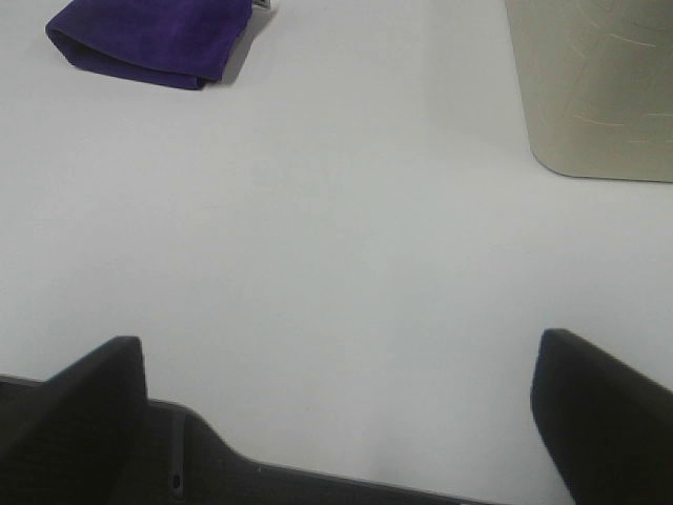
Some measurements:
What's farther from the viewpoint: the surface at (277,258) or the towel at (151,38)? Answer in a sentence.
The towel at (151,38) is the more distant one.
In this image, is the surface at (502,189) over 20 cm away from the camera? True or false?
True
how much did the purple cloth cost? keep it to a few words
can't tell from the photo
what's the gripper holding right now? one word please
nothing
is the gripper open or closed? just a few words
it's open
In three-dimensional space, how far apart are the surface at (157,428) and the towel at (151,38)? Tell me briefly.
Roughly 35.9 cm in a straight line.
